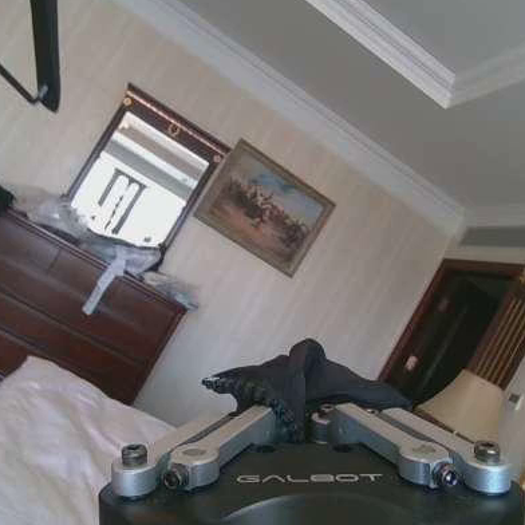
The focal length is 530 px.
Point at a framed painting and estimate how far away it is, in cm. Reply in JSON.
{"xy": [257, 204], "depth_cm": 361.1}
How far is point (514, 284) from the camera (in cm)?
316.3
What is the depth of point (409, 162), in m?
3.790
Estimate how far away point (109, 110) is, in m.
3.309
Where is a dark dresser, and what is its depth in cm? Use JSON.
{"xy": [23, 283], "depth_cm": 281.2}
